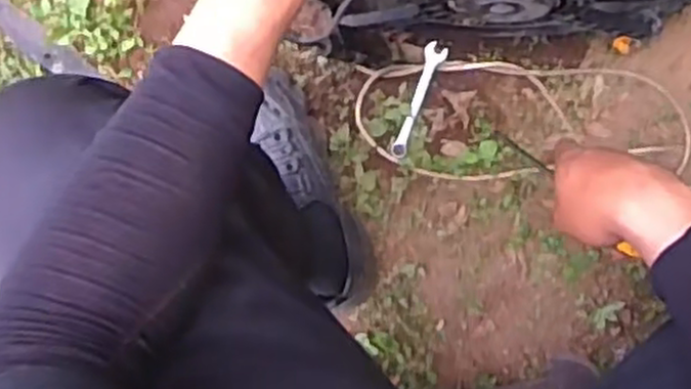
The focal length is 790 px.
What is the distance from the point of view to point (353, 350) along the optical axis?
574mm

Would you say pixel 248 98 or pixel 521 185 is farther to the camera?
pixel 521 185

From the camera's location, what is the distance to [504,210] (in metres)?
0.89

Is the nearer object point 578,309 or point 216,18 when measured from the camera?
point 216,18

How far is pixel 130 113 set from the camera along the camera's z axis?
0.44 metres

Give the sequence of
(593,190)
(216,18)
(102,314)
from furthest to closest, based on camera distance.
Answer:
(593,190), (216,18), (102,314)

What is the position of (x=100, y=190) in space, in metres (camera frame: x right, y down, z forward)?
(-0.129, -0.002, 0.419)

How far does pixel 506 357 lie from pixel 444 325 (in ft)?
0.26

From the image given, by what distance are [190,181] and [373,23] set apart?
15.90 inches

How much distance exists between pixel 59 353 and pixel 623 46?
2.319 ft

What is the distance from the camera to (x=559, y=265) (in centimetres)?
89.1

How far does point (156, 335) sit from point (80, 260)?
2.26 inches

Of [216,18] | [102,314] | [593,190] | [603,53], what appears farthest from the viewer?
[603,53]

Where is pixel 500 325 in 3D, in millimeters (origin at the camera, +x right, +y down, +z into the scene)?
(177, 149, 897)

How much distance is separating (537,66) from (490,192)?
0.16 meters

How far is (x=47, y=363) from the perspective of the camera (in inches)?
14.18

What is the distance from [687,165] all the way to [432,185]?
0.949ft

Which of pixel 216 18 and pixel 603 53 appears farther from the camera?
pixel 603 53

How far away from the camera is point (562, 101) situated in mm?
886

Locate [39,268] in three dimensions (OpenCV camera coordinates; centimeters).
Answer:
(-15.3, 3.7, 39.9)

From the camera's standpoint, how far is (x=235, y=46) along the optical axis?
443 mm

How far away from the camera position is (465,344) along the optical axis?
0.90m

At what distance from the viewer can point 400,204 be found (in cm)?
91.2
